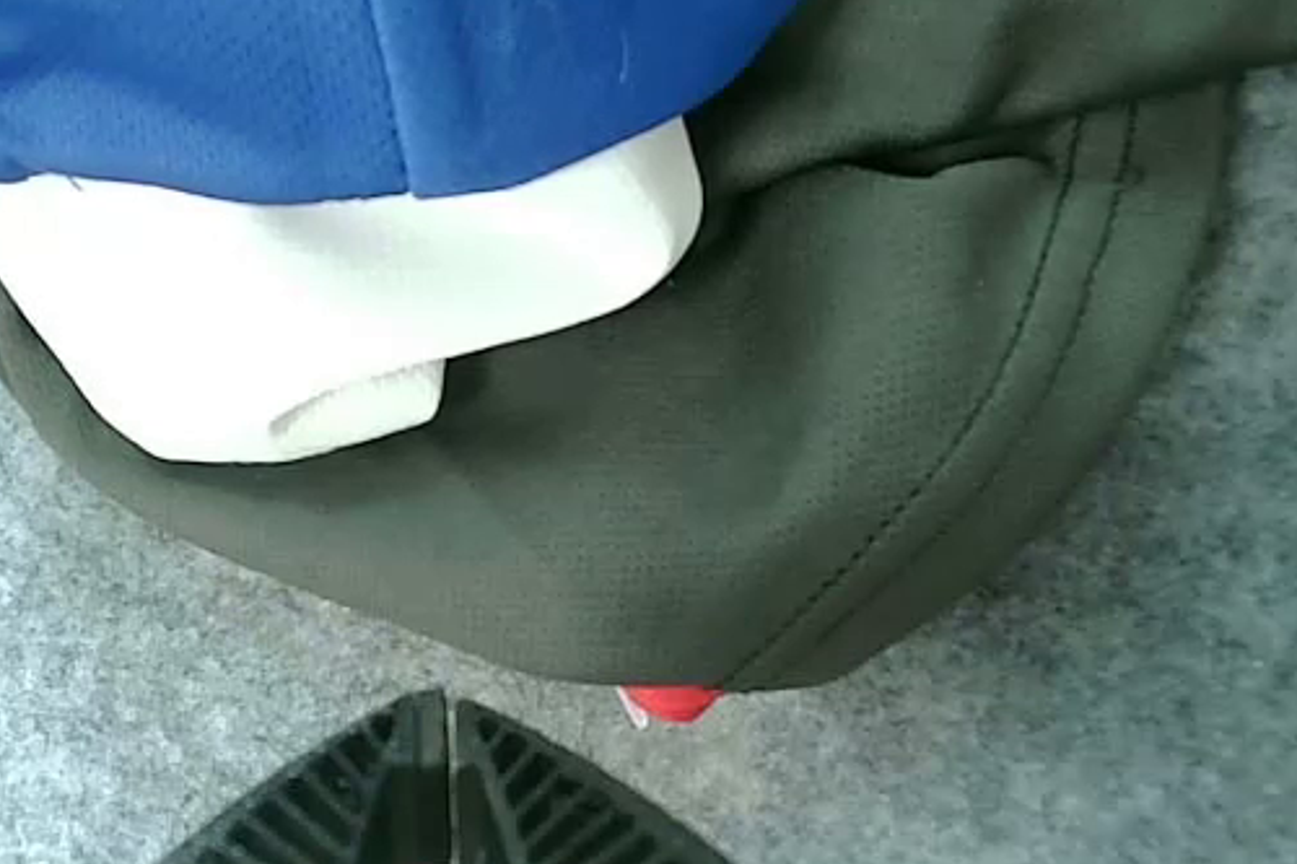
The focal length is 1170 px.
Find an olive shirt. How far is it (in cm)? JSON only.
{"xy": [854, 421], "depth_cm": 14.2}
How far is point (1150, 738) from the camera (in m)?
0.167
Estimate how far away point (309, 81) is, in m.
0.112
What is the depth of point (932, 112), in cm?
14.7
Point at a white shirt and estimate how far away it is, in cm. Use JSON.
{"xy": [338, 291], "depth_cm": 14.2}
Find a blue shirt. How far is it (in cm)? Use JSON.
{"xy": [338, 35], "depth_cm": 10.9}
